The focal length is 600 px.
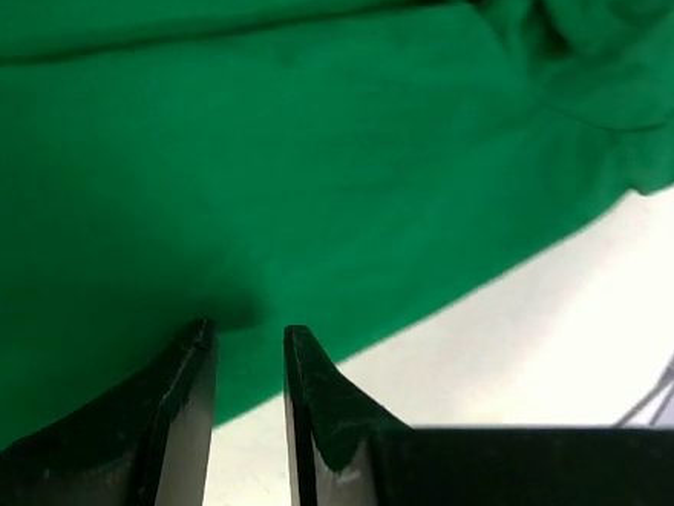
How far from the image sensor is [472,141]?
6.86 inches

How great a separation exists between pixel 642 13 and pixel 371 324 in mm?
113

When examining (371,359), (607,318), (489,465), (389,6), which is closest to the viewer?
(489,465)

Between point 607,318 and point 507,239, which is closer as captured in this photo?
point 507,239

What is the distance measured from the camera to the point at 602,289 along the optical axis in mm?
374

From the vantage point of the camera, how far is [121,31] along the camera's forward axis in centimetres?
9.8

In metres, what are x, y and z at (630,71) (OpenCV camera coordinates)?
(0.095, -0.059, 0.209)

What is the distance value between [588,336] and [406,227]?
28.2 centimetres

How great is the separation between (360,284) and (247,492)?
8.8 centimetres

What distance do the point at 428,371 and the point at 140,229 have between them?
0.171 m

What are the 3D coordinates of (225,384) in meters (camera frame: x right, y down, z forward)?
(-0.030, 0.036, 0.161)

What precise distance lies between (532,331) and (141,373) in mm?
261

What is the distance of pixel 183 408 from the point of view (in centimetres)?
10.3

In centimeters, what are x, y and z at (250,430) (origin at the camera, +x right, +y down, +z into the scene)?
(-2.7, 5.6, 18.7)

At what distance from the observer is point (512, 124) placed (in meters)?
0.184

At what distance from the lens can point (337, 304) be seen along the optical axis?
0.176 meters

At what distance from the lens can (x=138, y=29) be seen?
0.327 ft

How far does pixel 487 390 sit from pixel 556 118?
0.548ft

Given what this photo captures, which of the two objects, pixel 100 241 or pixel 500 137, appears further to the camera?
pixel 500 137

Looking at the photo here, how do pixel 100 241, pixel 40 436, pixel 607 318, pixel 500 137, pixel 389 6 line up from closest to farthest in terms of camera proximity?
pixel 40 436 → pixel 100 241 → pixel 389 6 → pixel 500 137 → pixel 607 318

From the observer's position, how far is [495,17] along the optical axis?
0.481ft

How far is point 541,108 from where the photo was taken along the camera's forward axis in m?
0.190

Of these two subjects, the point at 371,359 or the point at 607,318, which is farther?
the point at 607,318
